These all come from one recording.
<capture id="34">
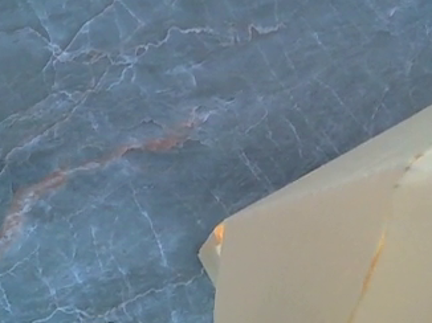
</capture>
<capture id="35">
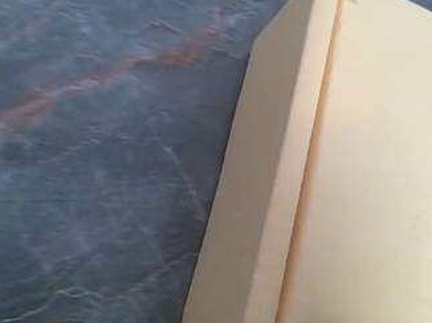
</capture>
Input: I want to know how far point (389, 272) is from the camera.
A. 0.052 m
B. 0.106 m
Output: B.
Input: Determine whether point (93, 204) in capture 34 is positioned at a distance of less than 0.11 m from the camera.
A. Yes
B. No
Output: B.
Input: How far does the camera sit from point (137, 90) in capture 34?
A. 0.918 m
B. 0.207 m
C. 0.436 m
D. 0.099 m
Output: B.
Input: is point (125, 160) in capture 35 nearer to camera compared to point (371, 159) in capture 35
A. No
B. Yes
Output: A.
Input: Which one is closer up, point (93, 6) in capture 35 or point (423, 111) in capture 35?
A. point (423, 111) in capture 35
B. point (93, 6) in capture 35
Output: A.
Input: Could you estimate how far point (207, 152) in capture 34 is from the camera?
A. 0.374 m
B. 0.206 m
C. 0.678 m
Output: B.
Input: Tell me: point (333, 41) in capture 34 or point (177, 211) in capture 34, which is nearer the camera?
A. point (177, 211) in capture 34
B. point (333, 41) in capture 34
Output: A.
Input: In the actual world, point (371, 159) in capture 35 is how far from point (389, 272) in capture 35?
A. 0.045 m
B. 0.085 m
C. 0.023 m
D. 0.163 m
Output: C.
